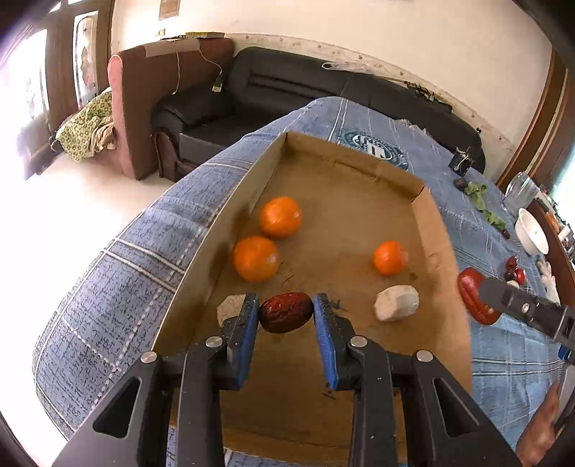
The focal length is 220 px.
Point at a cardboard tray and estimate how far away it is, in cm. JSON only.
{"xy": [358, 201], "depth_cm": 24.2}
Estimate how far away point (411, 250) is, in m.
0.212
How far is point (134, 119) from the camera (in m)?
0.906
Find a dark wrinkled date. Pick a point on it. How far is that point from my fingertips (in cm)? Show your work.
Where the fingertips would meet: pixel (286, 299), depth ≈ 13.1 cm
Dark wrinkled date: pixel (284, 311), depth ≈ 11.0 cm
Ahead = object depth − fingertip depth = 11.0 − 13.1 = -2.1 cm
Right of the fingertips ≈ -0.1 cm
Down from the fingertips ≈ 0.1 cm
Straight-line distance = √(ahead² + right² + down²) = √((-2.1)² + (-0.1)² + 0.1²) = 2.1 cm
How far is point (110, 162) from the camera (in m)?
1.176
